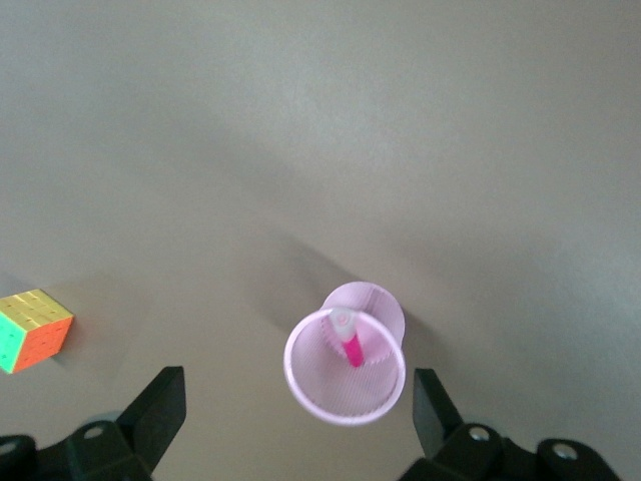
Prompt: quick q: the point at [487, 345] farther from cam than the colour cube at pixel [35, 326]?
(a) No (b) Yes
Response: a

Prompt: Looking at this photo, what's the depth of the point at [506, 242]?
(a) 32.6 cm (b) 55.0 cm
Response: a

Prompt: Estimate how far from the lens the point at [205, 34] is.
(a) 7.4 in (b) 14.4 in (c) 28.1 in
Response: b

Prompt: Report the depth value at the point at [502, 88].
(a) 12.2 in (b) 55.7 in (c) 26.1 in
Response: a

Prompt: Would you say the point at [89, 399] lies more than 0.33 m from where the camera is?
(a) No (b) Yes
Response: b

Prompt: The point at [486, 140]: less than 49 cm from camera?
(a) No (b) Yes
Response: b

